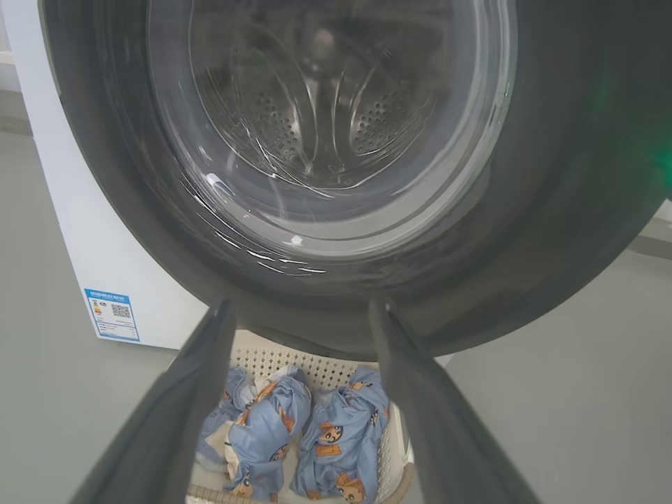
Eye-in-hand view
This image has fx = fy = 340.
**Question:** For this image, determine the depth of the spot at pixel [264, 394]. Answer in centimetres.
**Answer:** The camera is 44.5 centimetres from the spot at pixel [264, 394].

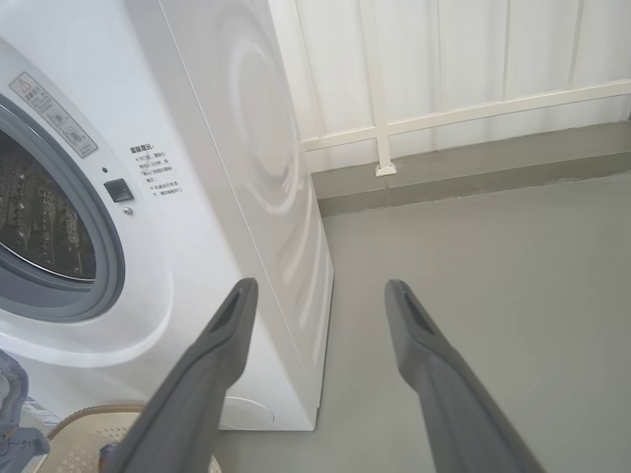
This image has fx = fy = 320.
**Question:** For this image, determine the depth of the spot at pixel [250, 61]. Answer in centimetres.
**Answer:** The camera is 40.8 centimetres from the spot at pixel [250, 61].

